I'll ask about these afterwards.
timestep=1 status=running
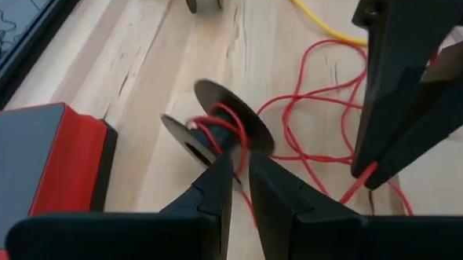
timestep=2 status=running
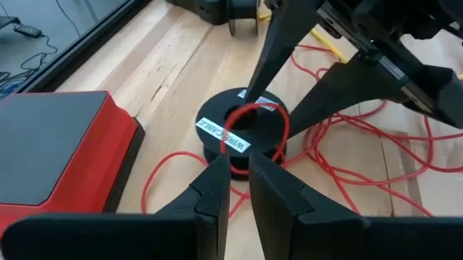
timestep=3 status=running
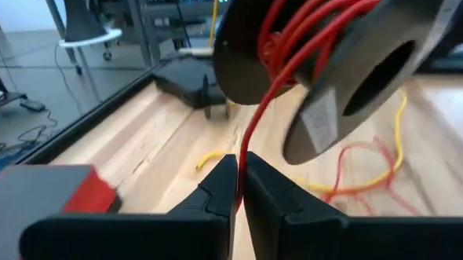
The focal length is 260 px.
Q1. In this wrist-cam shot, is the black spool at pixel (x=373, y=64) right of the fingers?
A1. Yes

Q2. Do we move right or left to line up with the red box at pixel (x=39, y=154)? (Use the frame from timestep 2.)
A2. Left

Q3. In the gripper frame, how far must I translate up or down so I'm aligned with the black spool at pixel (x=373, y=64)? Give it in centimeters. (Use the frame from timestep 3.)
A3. Up by 4.7 cm

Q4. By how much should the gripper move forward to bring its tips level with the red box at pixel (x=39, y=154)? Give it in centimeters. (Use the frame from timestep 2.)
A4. 4.5 cm

